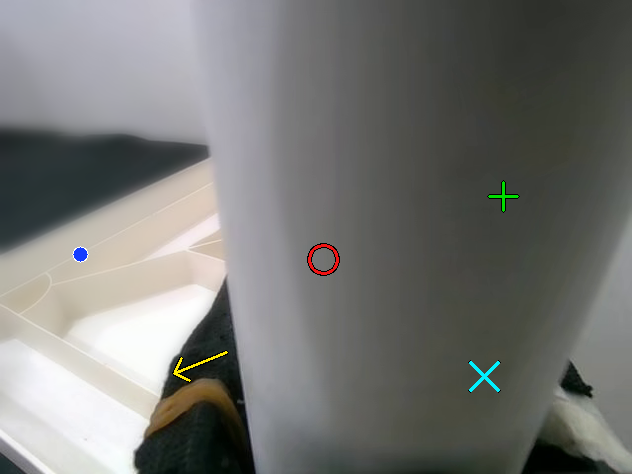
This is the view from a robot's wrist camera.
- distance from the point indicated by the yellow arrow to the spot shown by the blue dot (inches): 10
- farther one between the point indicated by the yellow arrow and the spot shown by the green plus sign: point indicated by the yellow arrow
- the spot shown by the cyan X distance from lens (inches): 2
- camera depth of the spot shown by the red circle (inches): 2
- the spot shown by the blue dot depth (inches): 11
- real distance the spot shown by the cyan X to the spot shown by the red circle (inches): 1
